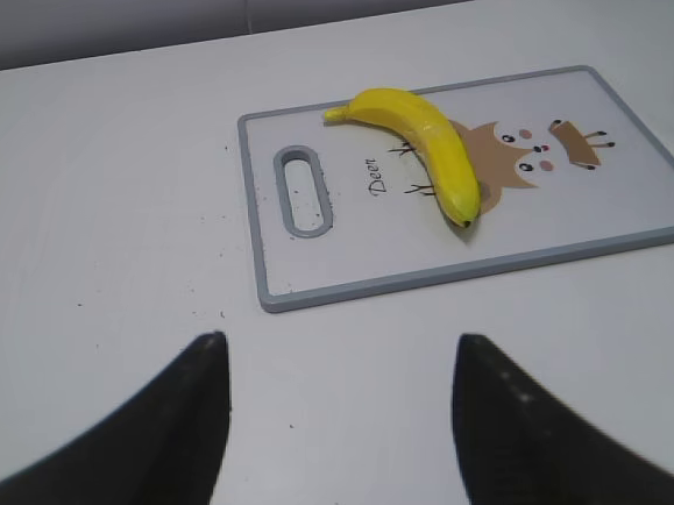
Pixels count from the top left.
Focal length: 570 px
If I'm looking through this camera, how far away is pixel (431, 139)? [centimeters] No need to be exact. 47 cm.
Compute the depth of pixel (382, 115) in camera coordinates. [centimeters] No need to be exact. 51 cm.
Is pixel (283, 125) or is pixel (437, 208) the farther one from the camera? Pixel (283, 125).
Looking at this photo, what's the depth of pixel (339, 439)? [centimeters] No need to be exact. 35 cm.
What's the distance to pixel (339, 240) from the camera position? [centimeters] No need to be exact. 45 cm.
Checking: how far is pixel (594, 196) from my camera right now? [centimeters] No need to be exact. 47 cm.
What's the straight distance from pixel (431, 139) over to pixel (382, 115)? [centimeters] No need to be exact. 6 cm.
